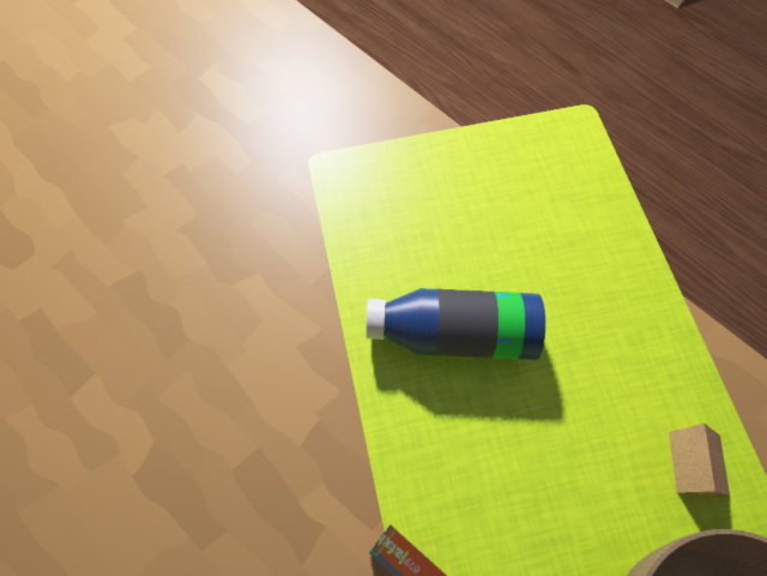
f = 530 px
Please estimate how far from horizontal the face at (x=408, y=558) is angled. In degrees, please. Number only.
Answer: 0
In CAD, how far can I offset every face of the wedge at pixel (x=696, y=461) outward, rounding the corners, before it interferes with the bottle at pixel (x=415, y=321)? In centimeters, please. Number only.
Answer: 11
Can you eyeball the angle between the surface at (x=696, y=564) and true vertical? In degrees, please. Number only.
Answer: 90
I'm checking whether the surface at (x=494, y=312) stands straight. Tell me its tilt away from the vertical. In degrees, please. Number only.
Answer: 88
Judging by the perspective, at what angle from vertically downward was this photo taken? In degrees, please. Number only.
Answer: 22
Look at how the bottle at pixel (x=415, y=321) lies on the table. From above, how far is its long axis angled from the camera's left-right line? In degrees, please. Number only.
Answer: 3
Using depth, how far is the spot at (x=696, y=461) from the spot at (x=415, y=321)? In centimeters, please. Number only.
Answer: 21
